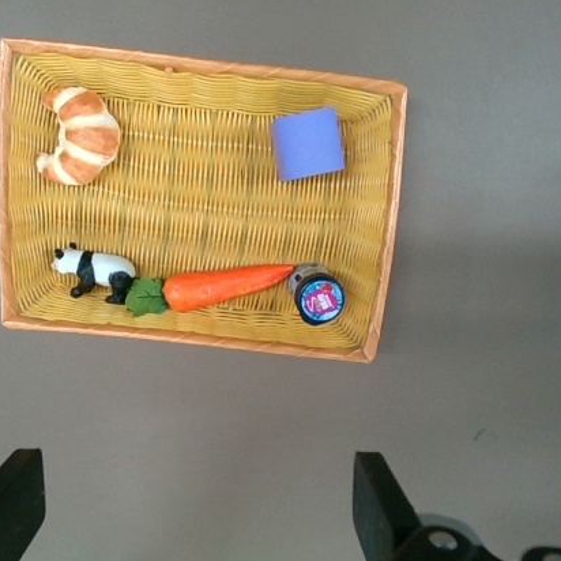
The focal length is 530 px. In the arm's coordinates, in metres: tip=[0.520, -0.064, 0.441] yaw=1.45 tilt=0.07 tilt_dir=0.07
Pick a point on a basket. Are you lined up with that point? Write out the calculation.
Basket: at (189, 199)
Going straight down, the gripper lands at: (217, 281)
Error right in the picture ≈ -0.029 m
Error up in the picture ≈ 0.088 m
Picture right, in the arm's axes = (cos(yaw), sin(yaw)) = (cos(1.45), sin(1.45)) = (0.121, 0.993)
Picture up, in the arm's axes = (-sin(yaw), cos(yaw)) = (-0.993, 0.121)
Move = error right × picture right + error up × picture up = -0.029 × (0.121, 0.993) + 0.088 × (-0.993, 0.121) = (-0.091, -0.018) m
Goal = tip + move = (0.520, -0.064) + (-0.091, -0.018) = (0.429, -0.082) m
Distance to move = √((-0.091)² + (-0.018)²) = 0.093 m
Lined up (within 0.02 m)? 0.093 ≥ 0.02, so no
